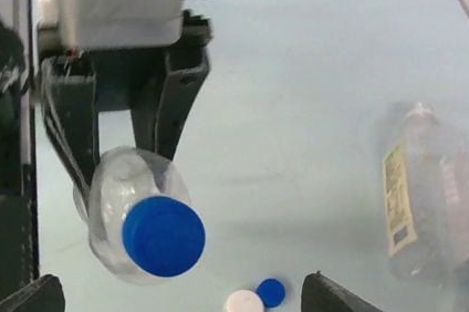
Operator: In a horizontally mirrored copy of this shot, the blue cap at (x=164, y=229) sits on which side of the white cap at (x=242, y=302), right or left?
Robot: right
Operator: If a detector's box for the white cap at (x=242, y=302) landed squarely on the blue cap at (x=164, y=229), is the box displaced to the right or left of where it belongs?
Robot: left
